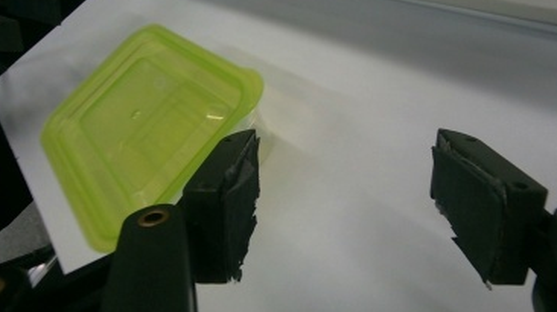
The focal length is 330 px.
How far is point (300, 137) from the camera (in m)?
0.201
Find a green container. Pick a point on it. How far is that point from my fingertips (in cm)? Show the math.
Where the fingertips would meet: pixel (343, 160), depth ≈ 11.2 cm
Green container: pixel (133, 131), depth ≈ 20.3 cm
Ahead = object depth − fingertip depth = 20.3 − 11.2 = 9.1 cm
Right of the fingertips ≈ -12.2 cm
Down from the fingertips ≈ -1.1 cm
Total distance = √(ahead² + right² + down²) = √(9.1² + (-12.2)² + (-1.1)²) = 15.3 cm
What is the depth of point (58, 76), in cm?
36.7
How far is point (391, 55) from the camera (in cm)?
20.6
